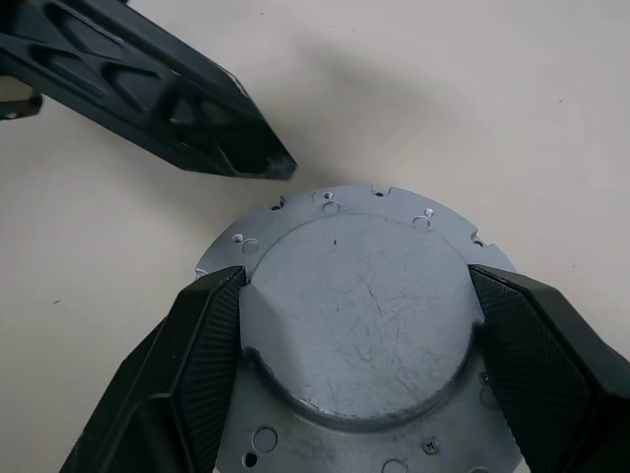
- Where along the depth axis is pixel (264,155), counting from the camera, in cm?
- It's about 10.3 centimeters away.
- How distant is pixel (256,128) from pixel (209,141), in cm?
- 1.3 centimeters or so.
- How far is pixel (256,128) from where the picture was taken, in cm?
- 9.6 centimeters.
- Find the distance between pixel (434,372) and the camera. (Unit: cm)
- The depth is 8.2 centimeters.
